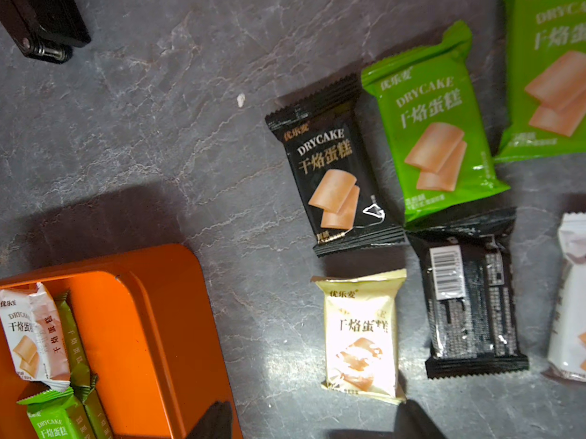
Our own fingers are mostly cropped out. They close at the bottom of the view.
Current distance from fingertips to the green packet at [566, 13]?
18.2 centimeters
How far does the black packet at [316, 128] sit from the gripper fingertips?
13.2 centimeters
